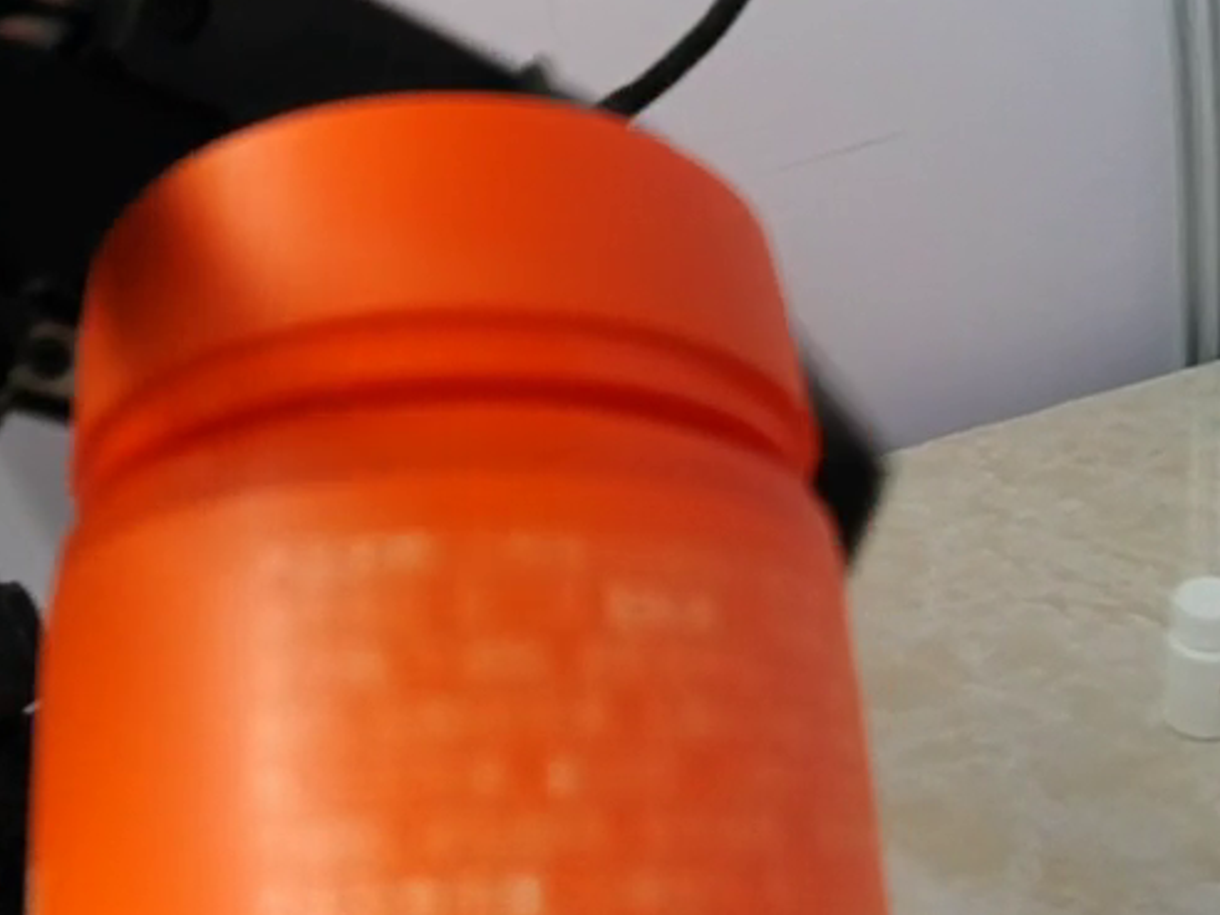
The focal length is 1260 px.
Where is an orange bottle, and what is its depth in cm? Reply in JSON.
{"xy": [452, 717], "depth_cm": 5.5}
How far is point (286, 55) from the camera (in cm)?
13.8
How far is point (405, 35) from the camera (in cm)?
14.5
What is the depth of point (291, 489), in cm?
6.1
